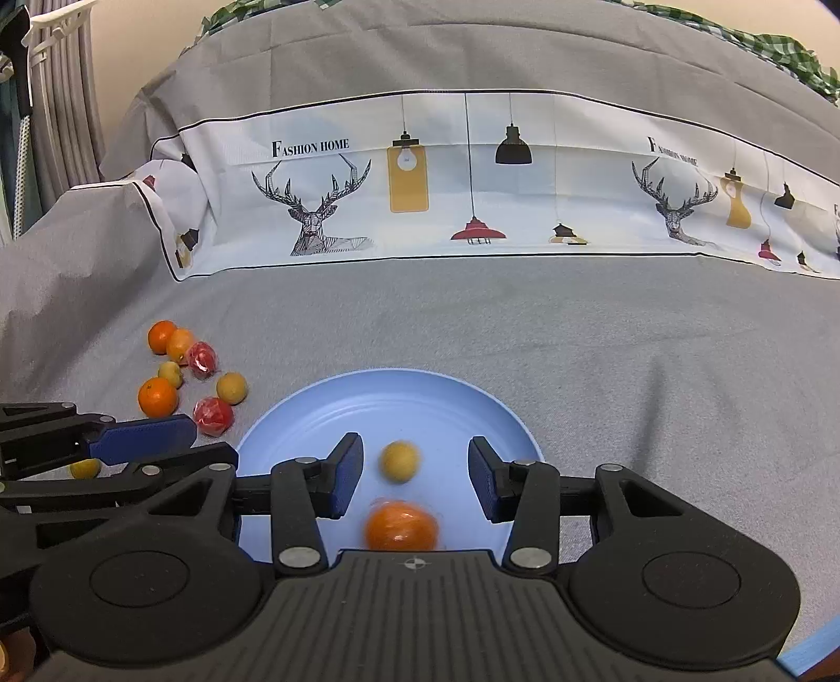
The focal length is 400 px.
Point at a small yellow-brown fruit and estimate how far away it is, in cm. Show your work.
Position in the image: (400, 460)
Opposite edges: (380, 454), (418, 468)
Span in pixels = sqrt((418 - 380)^2 + (468 - 454)^2) = 40 px
Real span ≈ 2.6 cm
Distance from the camera = focal length * real span / span in pixels = 400 * 2.6 / 40 = 26.0 cm
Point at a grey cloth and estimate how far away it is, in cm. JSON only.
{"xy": [630, 341], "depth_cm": 35.2}
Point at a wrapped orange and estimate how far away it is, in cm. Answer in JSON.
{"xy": [402, 528], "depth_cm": 17.6}
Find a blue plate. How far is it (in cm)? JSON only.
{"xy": [512, 420], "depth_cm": 25.5}
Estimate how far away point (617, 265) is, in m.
0.484
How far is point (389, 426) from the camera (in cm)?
28.1
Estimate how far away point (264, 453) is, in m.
0.255
